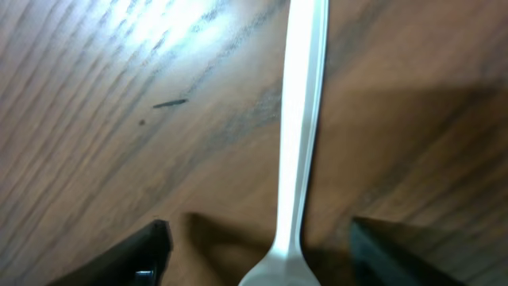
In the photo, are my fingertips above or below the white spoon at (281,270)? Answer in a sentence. In the photo, the fingertips are above the white spoon at (281,270).
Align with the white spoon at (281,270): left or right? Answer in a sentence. Relative to the end effector, the white spoon at (281,270) falls on the right.
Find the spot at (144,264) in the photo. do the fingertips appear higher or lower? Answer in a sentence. In the photo, the fingertips appear higher than the spot at (144,264).
